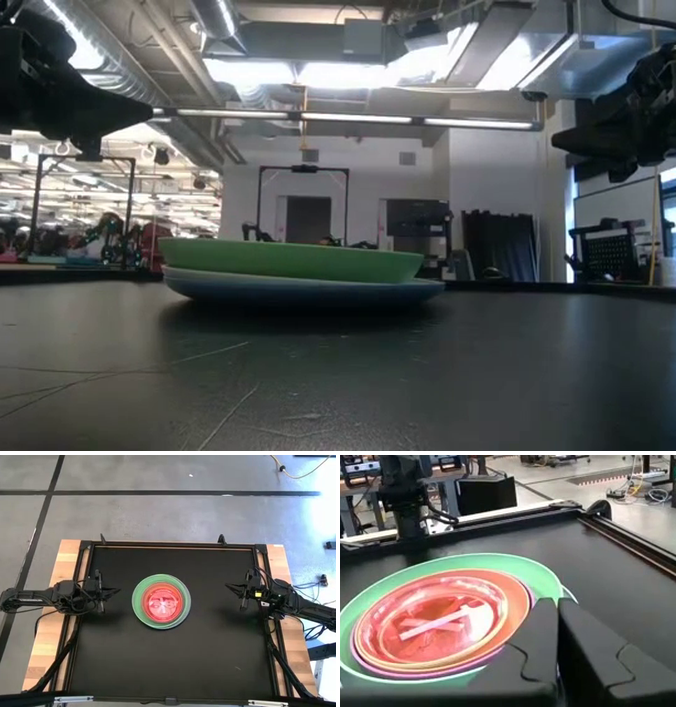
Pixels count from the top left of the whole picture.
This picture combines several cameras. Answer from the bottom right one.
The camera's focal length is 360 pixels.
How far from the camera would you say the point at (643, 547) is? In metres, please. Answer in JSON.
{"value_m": 0.571}
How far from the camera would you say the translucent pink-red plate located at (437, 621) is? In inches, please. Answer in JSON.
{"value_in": 15.2}
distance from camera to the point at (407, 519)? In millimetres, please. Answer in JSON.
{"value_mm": 723}
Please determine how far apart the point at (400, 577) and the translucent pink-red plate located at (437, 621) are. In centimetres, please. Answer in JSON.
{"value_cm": 10.1}
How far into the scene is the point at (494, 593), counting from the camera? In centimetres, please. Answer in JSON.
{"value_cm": 40.7}
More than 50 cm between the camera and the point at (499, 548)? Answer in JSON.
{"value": true}
